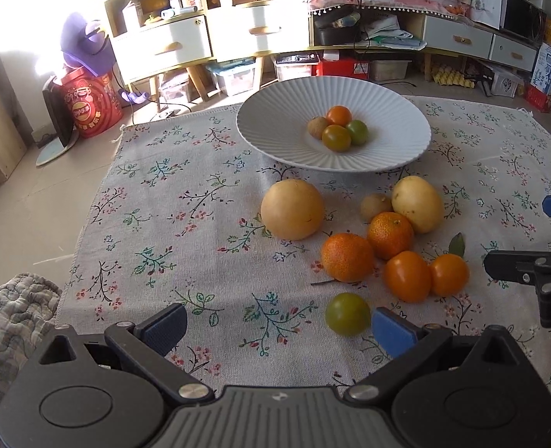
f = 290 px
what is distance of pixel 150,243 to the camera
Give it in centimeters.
Maybe 23 cm.

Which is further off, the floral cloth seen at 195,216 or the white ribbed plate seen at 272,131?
I think the white ribbed plate.

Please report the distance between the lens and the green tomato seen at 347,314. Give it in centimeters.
About 16 cm from the camera.

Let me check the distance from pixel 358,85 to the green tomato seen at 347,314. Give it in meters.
My estimate is 0.30 m.

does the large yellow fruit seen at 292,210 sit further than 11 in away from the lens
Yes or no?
No.

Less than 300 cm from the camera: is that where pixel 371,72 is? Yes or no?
Yes.

